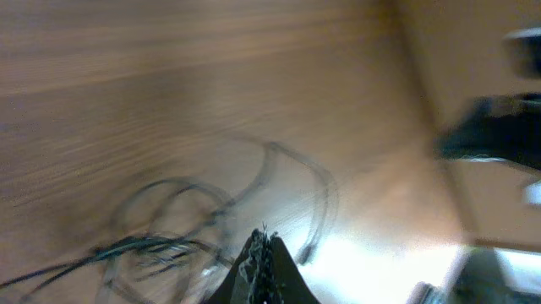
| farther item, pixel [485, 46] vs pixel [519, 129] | Pixel [485, 46]. |
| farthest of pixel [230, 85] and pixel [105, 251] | Pixel [230, 85]. |
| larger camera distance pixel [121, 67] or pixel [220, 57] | Pixel [220, 57]. |
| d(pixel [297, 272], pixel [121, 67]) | 32.9cm. |
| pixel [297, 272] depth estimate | 6.8cm. |
